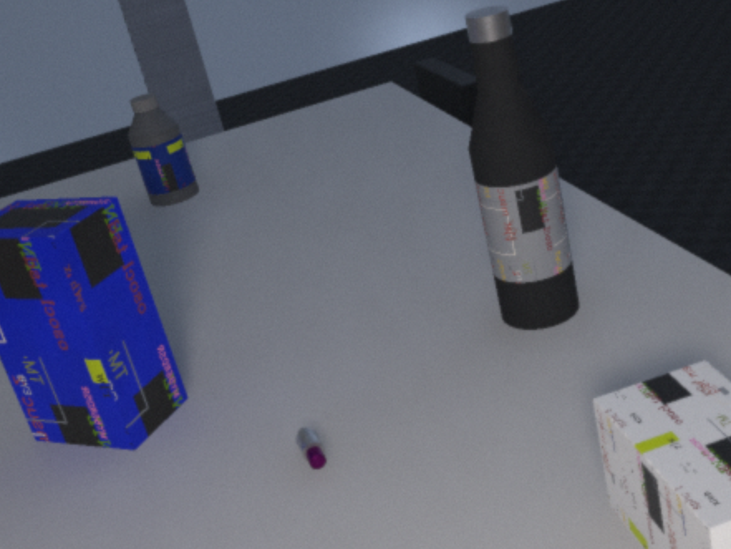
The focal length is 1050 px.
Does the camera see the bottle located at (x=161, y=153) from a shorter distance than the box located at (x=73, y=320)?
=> nope
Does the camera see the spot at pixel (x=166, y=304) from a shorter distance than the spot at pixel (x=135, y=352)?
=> nope
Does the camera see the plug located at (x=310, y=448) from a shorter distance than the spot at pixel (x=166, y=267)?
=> yep
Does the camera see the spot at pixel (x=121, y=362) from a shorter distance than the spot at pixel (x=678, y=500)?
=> nope
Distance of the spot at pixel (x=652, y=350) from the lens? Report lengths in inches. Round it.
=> 28in
